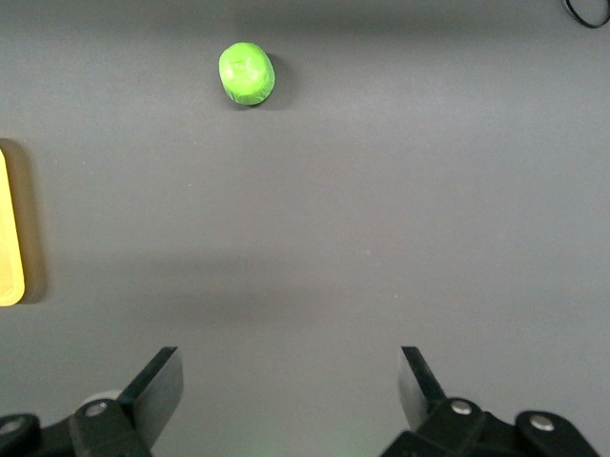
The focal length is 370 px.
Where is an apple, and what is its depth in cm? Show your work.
Position in the image: (247, 72)
Edge pixels: (232, 44), (262, 103)
Size in the image = sqrt((262 - 232)^2 + (103 - 44)^2) = 66 px
True size ≈ 8.2 cm
Distance = focal length * true size / size in the image = 370 * 8.2 / 66 = 46.0 cm
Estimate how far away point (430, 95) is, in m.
0.53
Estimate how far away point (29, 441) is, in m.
0.09
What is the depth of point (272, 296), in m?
0.59
